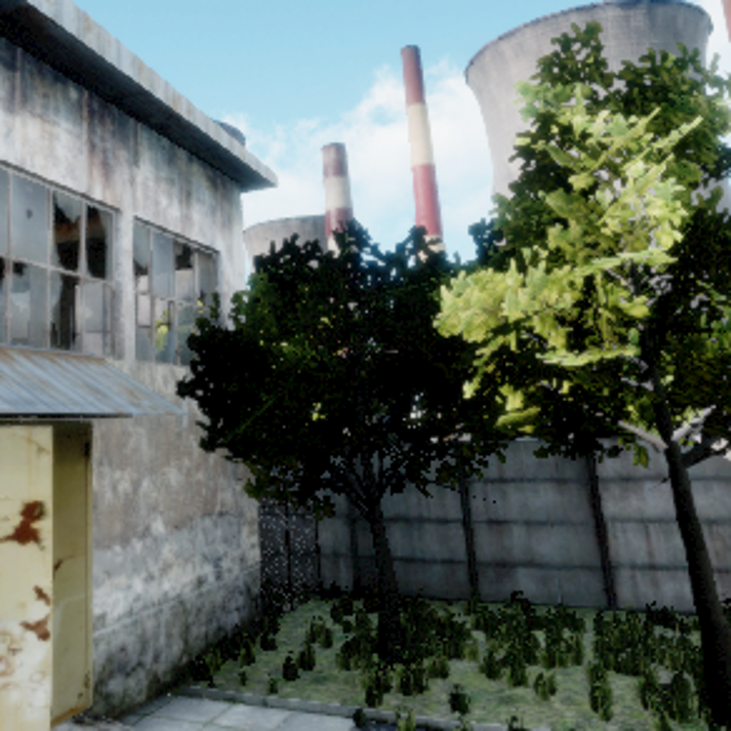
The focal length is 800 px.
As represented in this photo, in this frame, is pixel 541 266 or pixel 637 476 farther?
pixel 637 476

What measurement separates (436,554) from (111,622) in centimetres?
1065

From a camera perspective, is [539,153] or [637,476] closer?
[539,153]

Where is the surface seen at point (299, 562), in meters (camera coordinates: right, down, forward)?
(-1.99, 5.06, 22.52)

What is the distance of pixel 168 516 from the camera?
1433 cm

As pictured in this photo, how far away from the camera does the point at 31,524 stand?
24.5 feet

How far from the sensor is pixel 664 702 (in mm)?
13447

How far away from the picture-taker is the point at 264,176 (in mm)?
18151

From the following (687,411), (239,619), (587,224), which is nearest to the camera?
(587,224)

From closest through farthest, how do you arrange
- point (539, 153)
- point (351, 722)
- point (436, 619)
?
1. point (351, 722)
2. point (539, 153)
3. point (436, 619)

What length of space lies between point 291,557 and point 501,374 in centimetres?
962

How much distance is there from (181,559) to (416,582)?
27.8 ft

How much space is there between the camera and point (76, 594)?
37.8ft

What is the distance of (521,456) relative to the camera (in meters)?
21.1

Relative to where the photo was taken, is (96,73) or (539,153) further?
(539,153)

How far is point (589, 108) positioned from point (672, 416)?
552 cm

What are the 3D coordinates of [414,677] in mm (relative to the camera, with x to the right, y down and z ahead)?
(571, 4862, 14354)

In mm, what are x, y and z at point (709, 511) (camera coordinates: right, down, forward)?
(7104, 2906, 20210)

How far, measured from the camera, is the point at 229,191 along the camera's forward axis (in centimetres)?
1791

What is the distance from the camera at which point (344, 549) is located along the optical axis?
22225 mm

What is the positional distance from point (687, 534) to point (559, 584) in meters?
7.78

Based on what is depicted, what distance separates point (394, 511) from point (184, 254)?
8530 millimetres

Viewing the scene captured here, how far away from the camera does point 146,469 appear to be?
13663 millimetres
